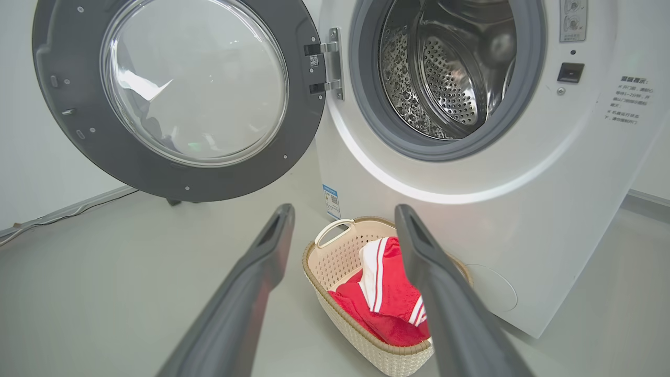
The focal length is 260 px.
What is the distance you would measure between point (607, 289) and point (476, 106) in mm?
522

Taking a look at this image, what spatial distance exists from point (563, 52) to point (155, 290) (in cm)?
92.2

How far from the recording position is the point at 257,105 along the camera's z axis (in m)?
0.47

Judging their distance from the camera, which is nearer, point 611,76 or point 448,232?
point 611,76

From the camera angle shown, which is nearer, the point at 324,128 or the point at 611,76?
the point at 611,76

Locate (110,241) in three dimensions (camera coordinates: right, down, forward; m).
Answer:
(-0.785, 0.107, 0.878)

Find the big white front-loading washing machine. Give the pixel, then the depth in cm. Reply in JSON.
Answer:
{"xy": [471, 220], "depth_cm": 43.2}

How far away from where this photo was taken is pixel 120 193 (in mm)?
1110

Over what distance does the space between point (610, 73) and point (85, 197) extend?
1477mm

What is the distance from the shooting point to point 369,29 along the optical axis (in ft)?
1.50

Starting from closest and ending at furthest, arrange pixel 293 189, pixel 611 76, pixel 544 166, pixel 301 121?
pixel 611 76, pixel 544 166, pixel 301 121, pixel 293 189

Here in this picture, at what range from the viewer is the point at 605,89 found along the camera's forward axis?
9.80 inches

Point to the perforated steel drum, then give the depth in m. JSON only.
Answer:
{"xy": [450, 78], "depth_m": 0.690}

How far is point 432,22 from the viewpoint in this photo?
66.9 centimetres

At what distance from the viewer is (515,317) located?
461mm

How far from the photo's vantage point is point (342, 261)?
58.4cm

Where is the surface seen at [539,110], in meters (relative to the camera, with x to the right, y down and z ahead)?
(0.260, -0.127, 0.314)

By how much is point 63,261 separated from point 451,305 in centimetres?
119.6

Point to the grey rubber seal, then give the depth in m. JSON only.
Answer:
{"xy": [364, 78], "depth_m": 0.496}

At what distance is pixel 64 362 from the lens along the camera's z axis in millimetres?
527
